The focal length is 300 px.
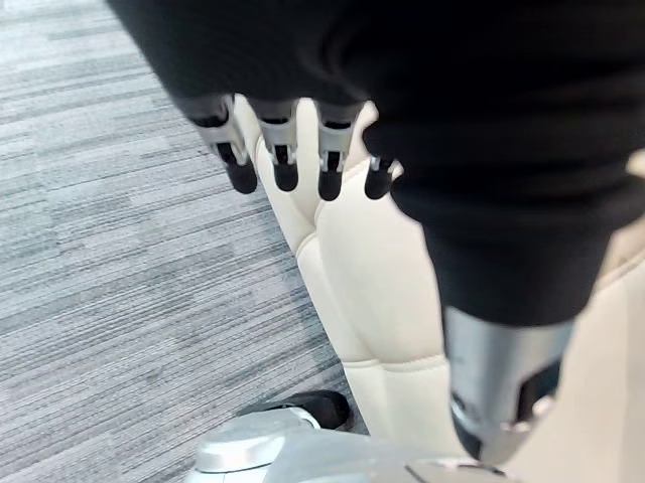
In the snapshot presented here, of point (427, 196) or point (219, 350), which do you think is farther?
point (219, 350)

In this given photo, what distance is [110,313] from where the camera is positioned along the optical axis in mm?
535

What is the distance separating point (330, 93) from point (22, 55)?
1.013 metres

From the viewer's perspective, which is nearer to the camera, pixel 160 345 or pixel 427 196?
pixel 427 196

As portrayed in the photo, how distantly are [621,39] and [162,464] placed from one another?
64.1cm

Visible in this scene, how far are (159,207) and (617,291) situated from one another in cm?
69.6

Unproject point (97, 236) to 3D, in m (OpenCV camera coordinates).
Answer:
(-0.436, -0.025, 0.574)

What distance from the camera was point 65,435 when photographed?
467mm

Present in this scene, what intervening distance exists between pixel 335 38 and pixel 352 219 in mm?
244

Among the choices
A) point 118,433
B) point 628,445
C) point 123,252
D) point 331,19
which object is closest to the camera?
point 331,19

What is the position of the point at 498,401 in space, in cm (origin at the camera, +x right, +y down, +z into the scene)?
(3.7, 3.4, 6.8)

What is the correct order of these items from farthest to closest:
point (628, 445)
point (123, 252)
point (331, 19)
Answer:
point (123, 252)
point (628, 445)
point (331, 19)

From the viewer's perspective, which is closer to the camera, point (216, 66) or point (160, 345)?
point (216, 66)

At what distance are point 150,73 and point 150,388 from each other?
0.689m

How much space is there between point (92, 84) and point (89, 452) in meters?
0.735

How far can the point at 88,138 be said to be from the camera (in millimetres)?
637

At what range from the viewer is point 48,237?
55.8 cm

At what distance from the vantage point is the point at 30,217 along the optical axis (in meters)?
0.564

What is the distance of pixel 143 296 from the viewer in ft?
1.818

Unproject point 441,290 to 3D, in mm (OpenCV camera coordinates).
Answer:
(23, 8, 63)

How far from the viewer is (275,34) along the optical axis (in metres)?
0.046

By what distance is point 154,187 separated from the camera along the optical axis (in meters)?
0.627

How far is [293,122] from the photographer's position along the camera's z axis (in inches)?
4.54
